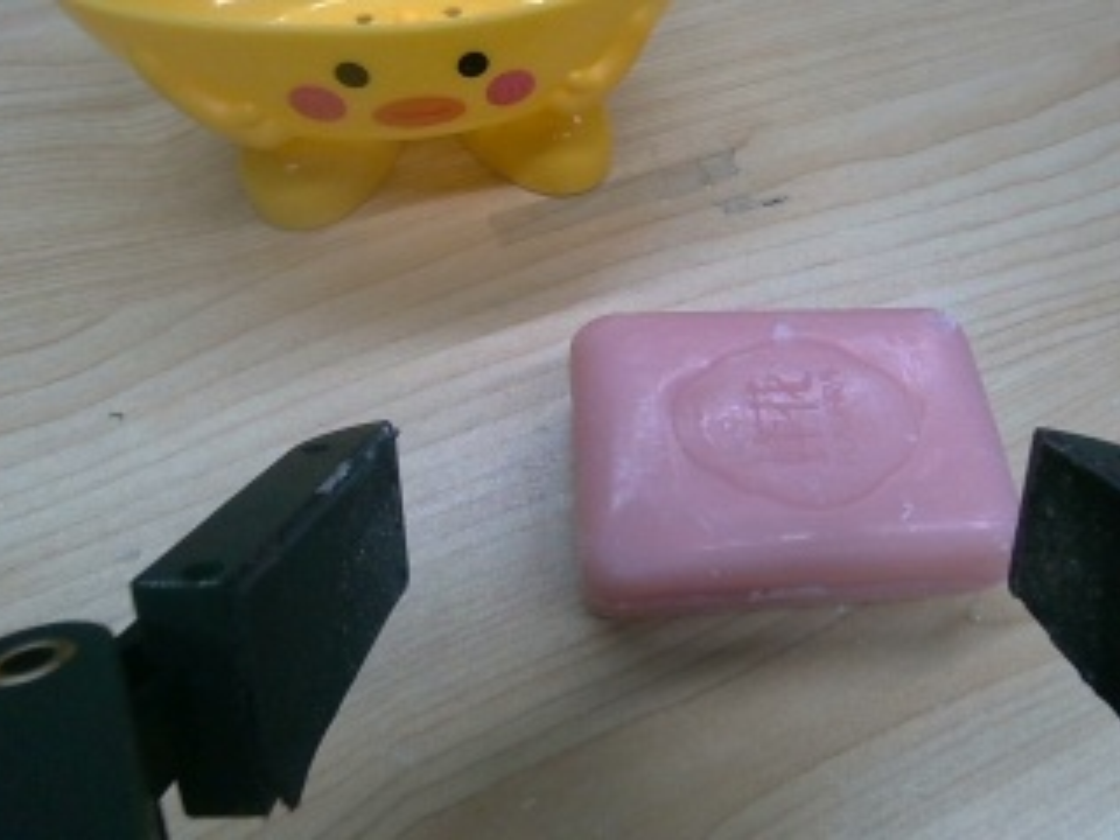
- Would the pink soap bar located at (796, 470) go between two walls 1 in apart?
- No
